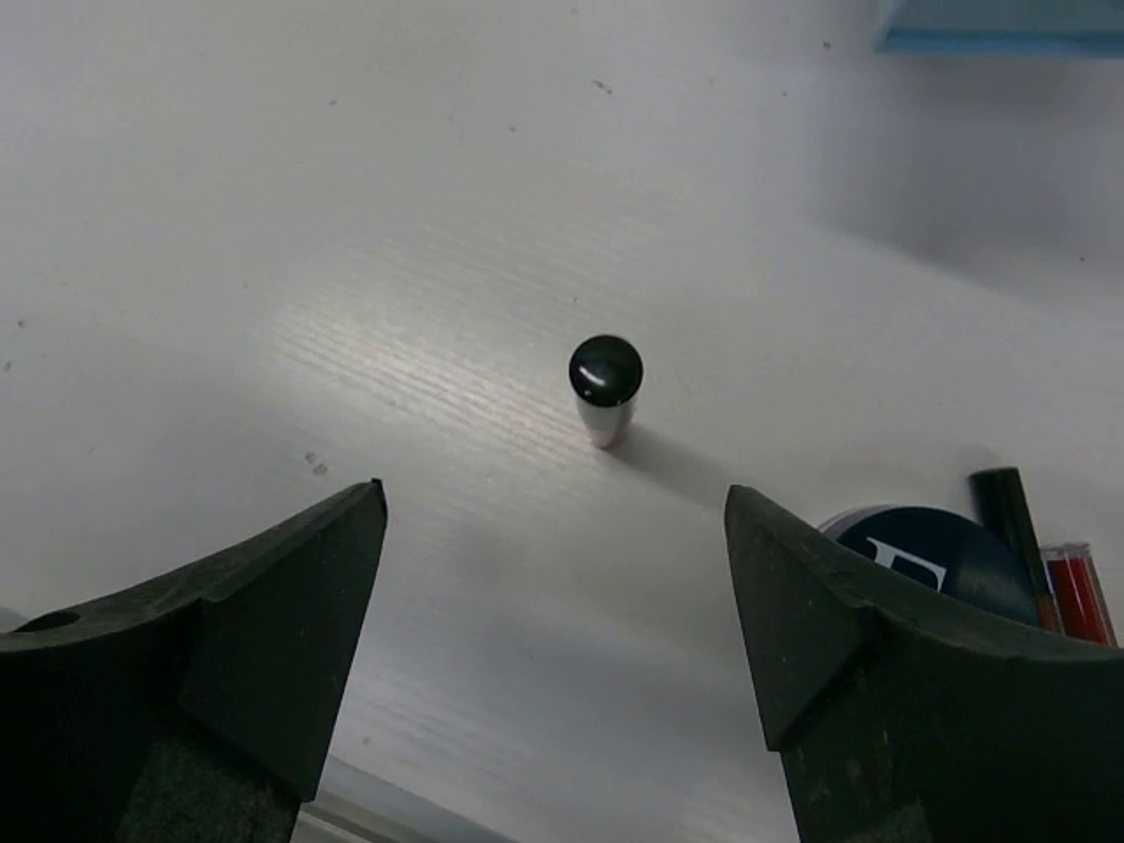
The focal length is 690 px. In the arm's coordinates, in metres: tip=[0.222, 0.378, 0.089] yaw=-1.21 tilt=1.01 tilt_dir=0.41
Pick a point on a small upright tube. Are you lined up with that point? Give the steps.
Small upright tube: pixel (606, 383)
Spot straight below the gripper: (581, 508)
Error right in the picture ≈ 0.014 m
Error up in the picture ≈ 0.022 m
Picture right, in the arm's axes = (cos(yaw), sin(yaw)) = (cos(-1.21), sin(-1.21)) = (0.353, -0.936)
Picture up, in the arm's axes = (-sin(yaw), cos(yaw)) = (0.936, 0.353)
Move = error right × picture right + error up × picture up = 0.014 × (0.353, -0.936) + 0.022 × (0.936, 0.353) = (0.026, -0.005) m
Target = tip + move = (0.222, 0.378) + (0.026, -0.005) = (0.248, 0.373) m
Length of the move = √(0.026² + (-0.005)²) = 0.026 m
Lined up (within 0.02 m)? 0.026 ≥ 0.02, so no
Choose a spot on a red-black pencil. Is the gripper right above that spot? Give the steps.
Red-black pencil: pixel (1072, 589)
Spot straight below the gripper: (581, 508)
Error right in the picture ≈ 0.149 m
Error up in the picture ≈ -0.024 m
Picture right, in the arm's axes = (cos(yaw), sin(yaw)) = (cos(-1.21), sin(-1.21)) = (0.353, -0.936)
Picture up, in the arm's axes = (-sin(yaw), cos(yaw)) = (0.936, 0.353)
Move = error right × picture right + error up × picture up = 0.149 × (0.353, -0.936) + (-0.024) × (0.936, 0.353) = (0.030, -0.148) m
Target = tip + move = (0.222, 0.378) + (0.030, -0.148) = (0.252, 0.230) m
Length of the move = √(0.030² + (-0.148)²) = 0.151 m
Lined up (within 0.02 m)? 0.151 ≥ 0.02, so no
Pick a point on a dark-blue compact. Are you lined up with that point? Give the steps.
Dark-blue compact: pixel (926, 550)
Spot straight below the gripper: (581, 508)
Error right in the picture ≈ 0.098 m
Error up in the picture ≈ -0.011 m
Picture right, in the arm's axes = (cos(yaw), sin(yaw)) = (cos(-1.21), sin(-1.21)) = (0.353, -0.936)
Picture up, in the arm's axes = (-sin(yaw), cos(yaw)) = (0.936, 0.353)
Move = error right × picture right + error up × picture up = 0.098 × (0.353, -0.936) + (-0.011) × (0.936, 0.353) = (0.024, -0.096) m
Target = tip + move = (0.222, 0.378) + (0.024, -0.096) = (0.246, 0.282) m
Length of the move = √(0.024² + (-0.096)²) = 0.099 m
Lined up (within 0.02 m)? 0.099 ≥ 0.02, so no
